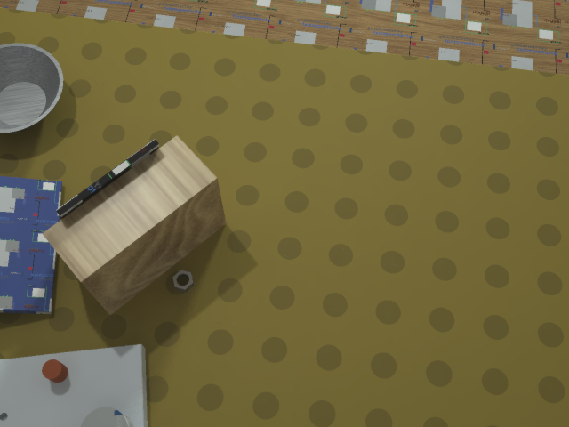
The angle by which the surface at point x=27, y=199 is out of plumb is 72 degrees.
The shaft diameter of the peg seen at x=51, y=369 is 15 millimeters.
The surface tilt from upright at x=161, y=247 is 0 degrees.
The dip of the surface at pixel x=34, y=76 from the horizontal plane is 49 degrees.
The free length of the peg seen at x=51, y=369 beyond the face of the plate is 17 millimeters.
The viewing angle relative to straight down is 24 degrees.
